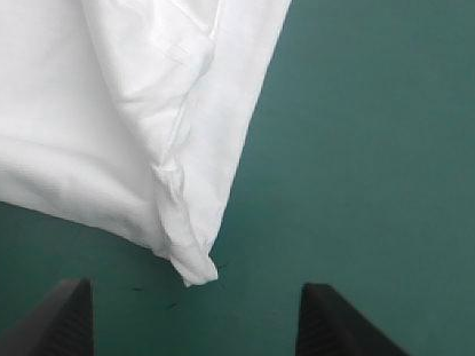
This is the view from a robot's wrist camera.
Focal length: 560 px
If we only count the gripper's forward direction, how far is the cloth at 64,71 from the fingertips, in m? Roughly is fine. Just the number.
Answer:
0.18
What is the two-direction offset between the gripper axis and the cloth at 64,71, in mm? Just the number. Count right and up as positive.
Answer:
-63, 22
